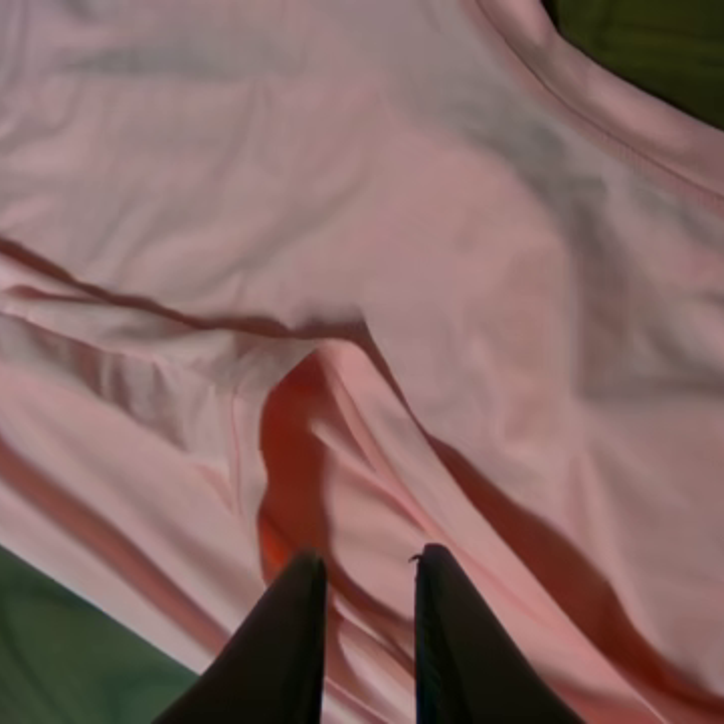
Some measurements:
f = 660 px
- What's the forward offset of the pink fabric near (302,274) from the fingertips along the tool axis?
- 16.7 cm
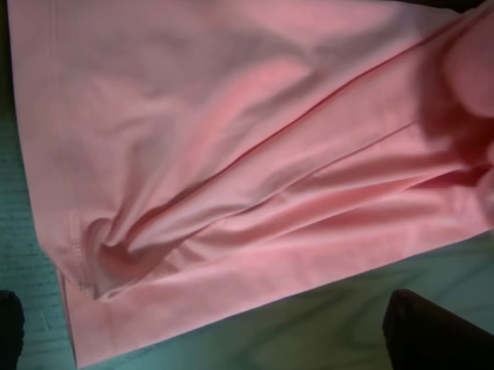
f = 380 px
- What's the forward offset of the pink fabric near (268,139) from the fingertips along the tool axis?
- 11.9 cm
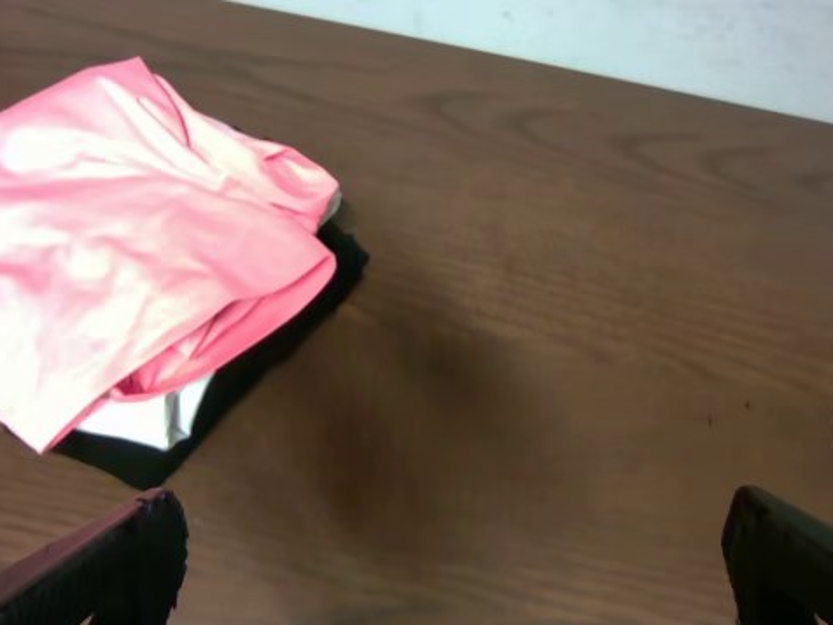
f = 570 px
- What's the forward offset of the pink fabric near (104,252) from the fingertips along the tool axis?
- 20.8 cm
